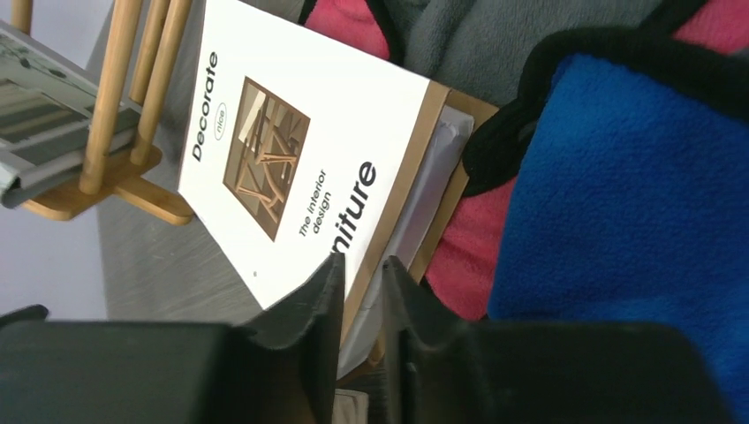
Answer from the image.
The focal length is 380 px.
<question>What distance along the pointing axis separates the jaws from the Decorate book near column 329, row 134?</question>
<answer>6.4 cm</answer>
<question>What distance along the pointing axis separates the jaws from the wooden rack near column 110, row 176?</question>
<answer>17.4 cm</answer>
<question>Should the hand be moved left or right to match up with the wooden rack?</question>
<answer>left</answer>
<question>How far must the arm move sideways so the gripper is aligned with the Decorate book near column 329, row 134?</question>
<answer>left 1.6 cm</answer>
